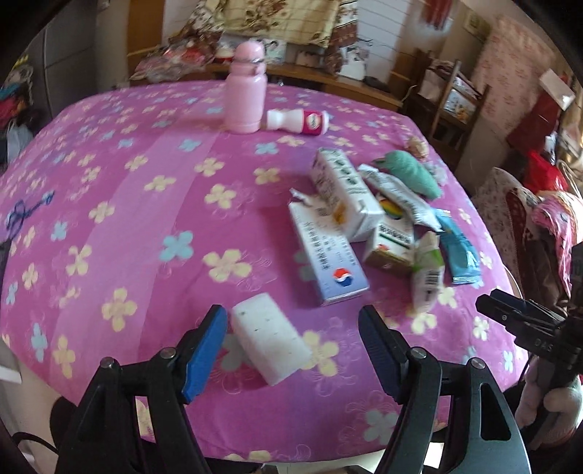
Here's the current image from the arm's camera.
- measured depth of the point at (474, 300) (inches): 9.0
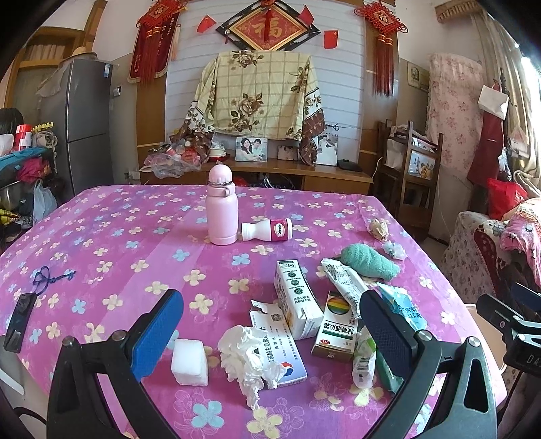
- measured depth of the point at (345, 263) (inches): 14.8
